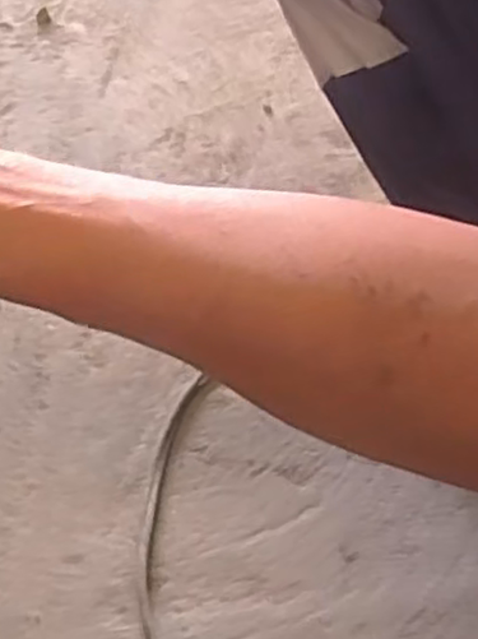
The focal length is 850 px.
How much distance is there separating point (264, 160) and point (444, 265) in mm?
625

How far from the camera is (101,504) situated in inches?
25.32

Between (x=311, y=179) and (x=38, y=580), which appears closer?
(x=38, y=580)

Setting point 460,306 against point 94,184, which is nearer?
point 460,306

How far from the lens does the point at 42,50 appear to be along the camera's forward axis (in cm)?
103.9

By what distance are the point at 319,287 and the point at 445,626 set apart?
15.32 inches

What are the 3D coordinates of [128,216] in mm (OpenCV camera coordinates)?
(-40, -37, 305)

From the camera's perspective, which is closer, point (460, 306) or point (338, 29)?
point (460, 306)

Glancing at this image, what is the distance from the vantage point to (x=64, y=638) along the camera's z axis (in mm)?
575

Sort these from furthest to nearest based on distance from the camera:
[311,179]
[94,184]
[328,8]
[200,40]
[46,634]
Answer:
[200,40] → [311,179] → [46,634] → [328,8] → [94,184]

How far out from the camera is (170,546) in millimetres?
621

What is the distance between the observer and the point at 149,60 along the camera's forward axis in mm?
1022

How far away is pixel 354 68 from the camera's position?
1.680 ft

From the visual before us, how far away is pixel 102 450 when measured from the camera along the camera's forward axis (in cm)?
67.1

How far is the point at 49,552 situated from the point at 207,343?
37.7 cm

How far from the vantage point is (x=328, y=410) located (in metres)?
0.30

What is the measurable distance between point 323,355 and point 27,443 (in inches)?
17.41

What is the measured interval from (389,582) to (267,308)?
0.38m

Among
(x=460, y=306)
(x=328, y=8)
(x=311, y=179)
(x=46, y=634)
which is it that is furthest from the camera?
(x=311, y=179)

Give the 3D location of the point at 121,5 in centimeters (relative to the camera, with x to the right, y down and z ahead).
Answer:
(-15.4, -41.2, 110.2)

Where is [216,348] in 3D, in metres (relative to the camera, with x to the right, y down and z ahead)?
(-0.008, 0.010, 0.301)

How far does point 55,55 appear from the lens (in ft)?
3.38

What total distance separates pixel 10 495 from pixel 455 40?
446 mm
